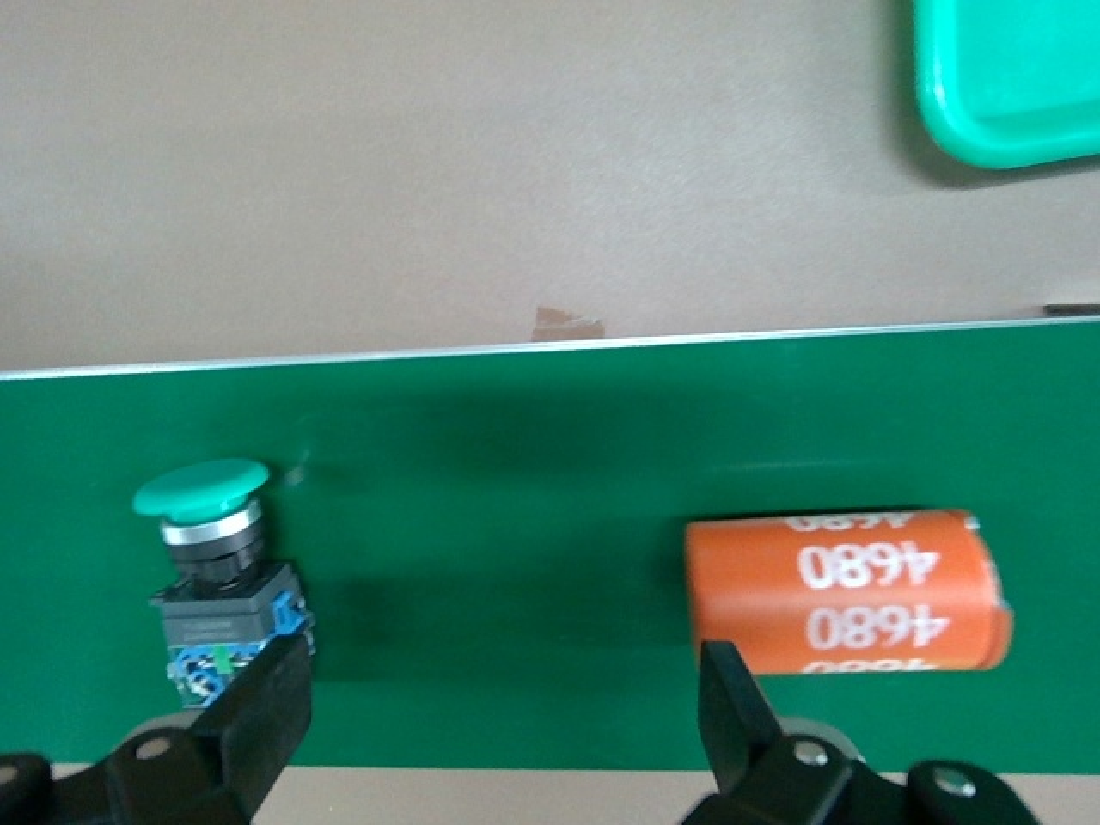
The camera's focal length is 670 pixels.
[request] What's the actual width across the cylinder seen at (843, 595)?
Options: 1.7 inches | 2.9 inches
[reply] 1.7 inches
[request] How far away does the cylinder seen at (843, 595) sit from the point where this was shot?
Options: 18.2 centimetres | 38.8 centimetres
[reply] 18.2 centimetres
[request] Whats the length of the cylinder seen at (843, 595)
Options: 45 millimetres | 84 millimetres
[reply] 84 millimetres
